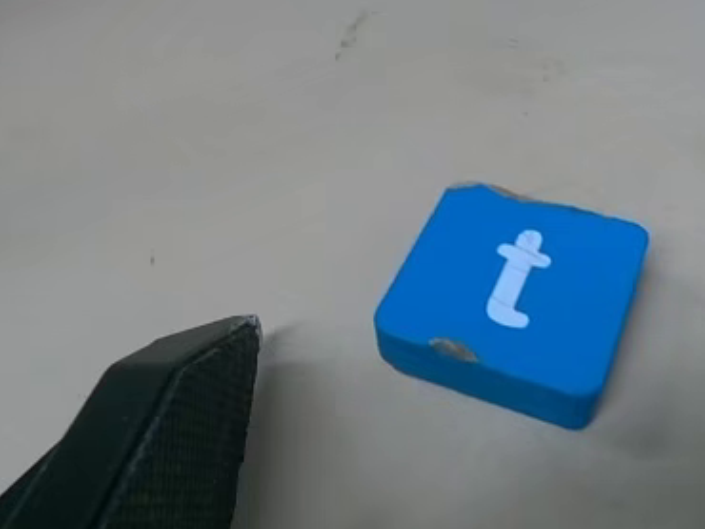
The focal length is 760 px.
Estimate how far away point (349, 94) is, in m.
0.148
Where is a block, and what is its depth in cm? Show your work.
Pixel: (505, 307)
Edges: (407, 261), (622, 332)
Apparent size = √((622 - 407)² + (332 - 261)²) = 226 px
Actual size ≈ 3.0 cm
Distance from the camera = focal length × actual size / apparent size = 760 × 3.0 / 226 = 10.1 cm
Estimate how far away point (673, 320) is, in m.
0.112
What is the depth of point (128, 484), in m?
0.061
